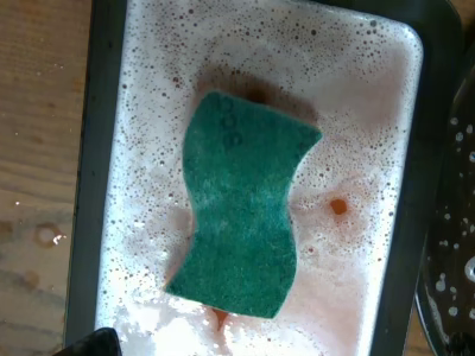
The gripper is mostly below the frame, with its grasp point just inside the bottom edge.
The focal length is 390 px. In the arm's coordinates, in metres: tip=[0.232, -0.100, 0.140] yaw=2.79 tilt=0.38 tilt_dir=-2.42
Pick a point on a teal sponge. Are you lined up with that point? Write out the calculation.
Teal sponge: pixel (245, 203)
Where the gripper would land: (239, 248)
Error right in the picture ≈ 0.003 m
Error up in the picture ≈ 0.026 m
Picture right, in the arm's axes = (cos(yaw), sin(yaw)) = (cos(2.79), sin(2.79)) = (-0.939, 0.344)
Picture up, in the arm's axes = (-sin(yaw), cos(yaw)) = (-0.344, -0.939)
Move = error right · picture right + error up · picture up = 0.003 · (-0.939, 0.344) + 0.026 · (-0.344, -0.939) = (-0.012, -0.023) m
Target = tip + move = (0.232, -0.100) + (-0.012, -0.023) = (0.220, -0.123) m
Distance to move = √((-0.012)² + (-0.023)²) = 0.026 m
Lined up (within 0.02 m)? 0.026 ≥ 0.02, so no
